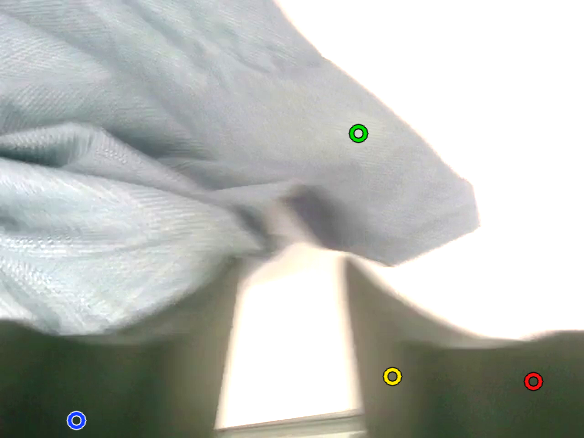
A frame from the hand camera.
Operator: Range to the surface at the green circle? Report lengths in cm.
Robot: 27.9 centimetres
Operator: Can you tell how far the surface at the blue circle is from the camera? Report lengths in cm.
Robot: 4.4 centimetres
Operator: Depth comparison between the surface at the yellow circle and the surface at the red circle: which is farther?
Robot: the surface at the yellow circle
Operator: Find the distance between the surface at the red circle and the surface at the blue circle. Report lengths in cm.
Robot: 5.3 centimetres
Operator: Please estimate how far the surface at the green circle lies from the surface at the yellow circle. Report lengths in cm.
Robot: 23.1 centimetres
